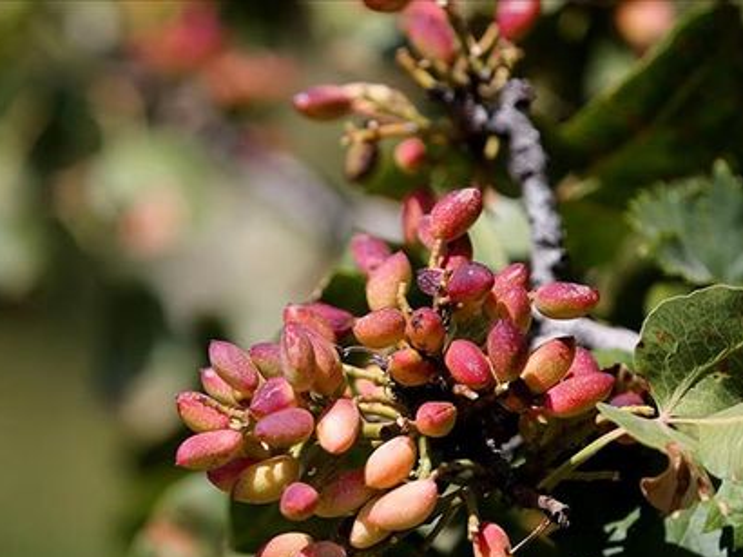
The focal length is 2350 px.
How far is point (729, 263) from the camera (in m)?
0.745
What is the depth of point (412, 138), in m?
0.733
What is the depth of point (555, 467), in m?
0.640
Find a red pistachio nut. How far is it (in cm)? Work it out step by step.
Position in the image: (577, 394)
Endpoints: (546, 409), (613, 380)
Size in the image = sqrt((613 - 546)**2 + (409 - 380)**2) = 73 px
Actual size ~ 1.9 cm
Depth = focal length * actual size / size in the image = 2350 * 1.9 / 73 = 61.2 cm
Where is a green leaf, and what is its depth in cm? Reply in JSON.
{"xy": [713, 233], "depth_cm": 75.0}
